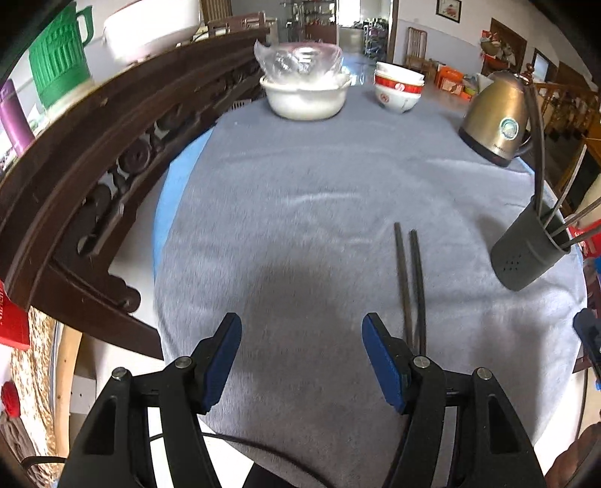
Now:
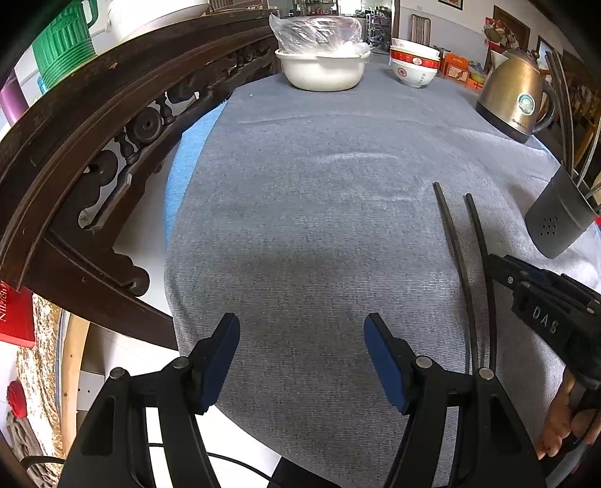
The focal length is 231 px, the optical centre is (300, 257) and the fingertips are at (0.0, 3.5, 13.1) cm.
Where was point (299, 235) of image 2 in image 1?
[262, 276]
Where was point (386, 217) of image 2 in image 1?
[341, 259]
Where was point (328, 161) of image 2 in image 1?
[296, 202]
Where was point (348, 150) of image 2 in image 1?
[316, 190]
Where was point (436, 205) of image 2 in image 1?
[393, 245]
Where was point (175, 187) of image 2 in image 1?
[162, 221]
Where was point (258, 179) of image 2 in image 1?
[232, 219]
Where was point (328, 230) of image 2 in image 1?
[287, 272]
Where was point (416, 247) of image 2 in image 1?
[365, 288]
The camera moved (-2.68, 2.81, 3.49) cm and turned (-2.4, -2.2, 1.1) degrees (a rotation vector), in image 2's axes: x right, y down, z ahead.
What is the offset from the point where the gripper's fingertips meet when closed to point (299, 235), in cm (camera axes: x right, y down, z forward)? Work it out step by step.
Same point in image 1: (262, 276)
Lens distortion: small
Without the rotation = (262, 276) rotated by (2.4, 2.2, -1.1) degrees = (271, 267)
Disparity in y = 267 - 235 = 32 px
Pixels from centre = 267 - 257 = 10 px
Depth = (focal length * move down - pixels from centre * move ahead) / disparity = (231 * 2.81 - 10 * 3.49) / 32 = (649.11 - 34.9) / 32 = 614.21 / 32 = 19.2 cm
Right of the camera = (x - centre x) * depth / focal length = (299 - 300) * 19.2 / 231 = -0.1 cm
Down from the camera = (y - centre y) * depth / focal length = (235 - 257) * 19.2 / 231 = -1.8 cm
Offset = (right, down, depth) - fingertips = (-0.1, -1.8, 19.2) - (0.0, 3.5, 13.1) = (-0.1, -5.3, 6.1) cm
Between the fingers? no
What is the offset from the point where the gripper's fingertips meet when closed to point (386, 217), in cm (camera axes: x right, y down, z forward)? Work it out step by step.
Same point in image 1: (341, 259)
Lens distortion: too large to triangulate
Estimated depth ~ 19.6 cm
Right of the camera ~ 7.8 cm
Down from the camera ~ -3.6 cm
Offset = (right, down, depth) - fingertips = (7.8, -3.6, 19.6) - (0.0, 3.5, 13.1) = (7.8, -7.1, 6.5) cm
Between the fingers? no
